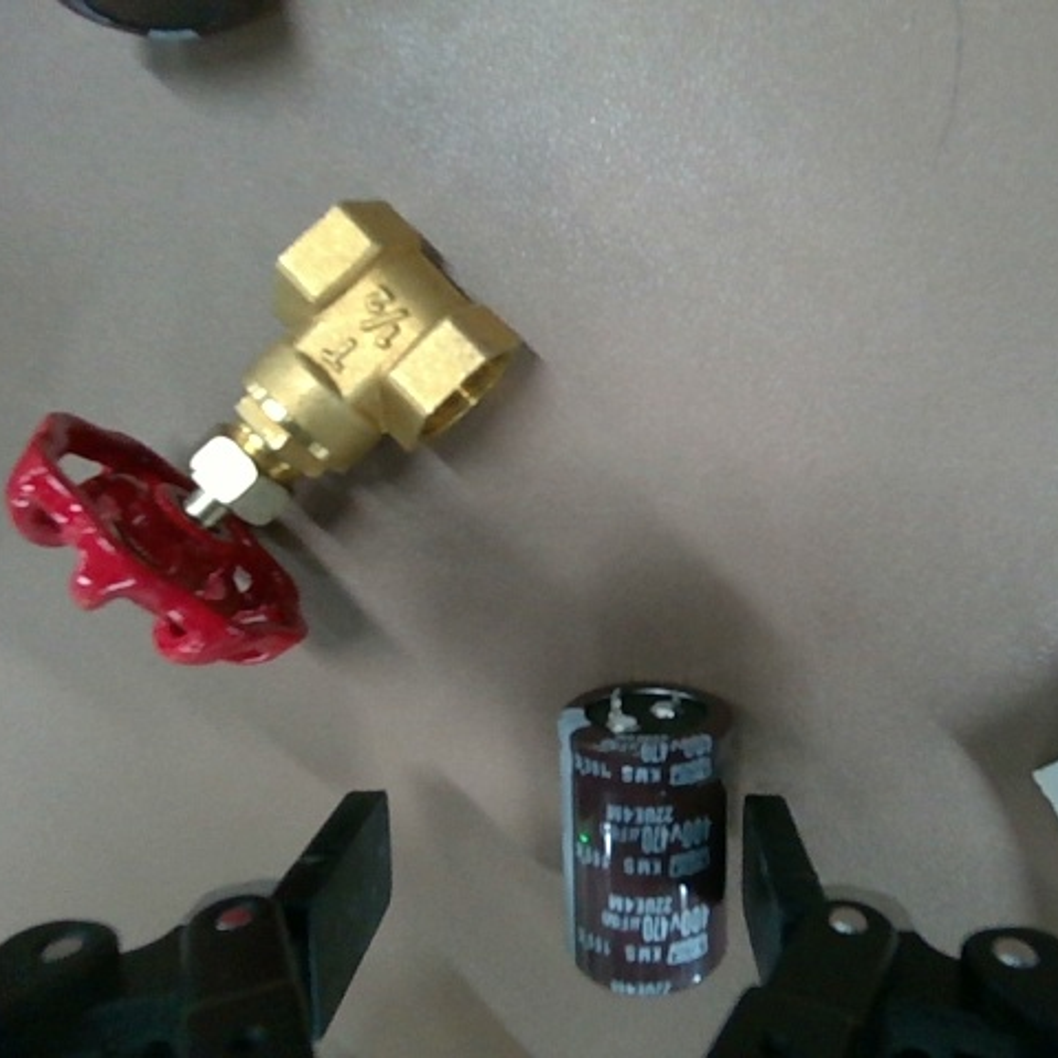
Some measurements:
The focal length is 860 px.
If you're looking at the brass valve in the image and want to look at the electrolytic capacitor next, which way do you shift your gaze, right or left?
right
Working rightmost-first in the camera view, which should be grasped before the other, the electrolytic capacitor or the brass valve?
the electrolytic capacitor
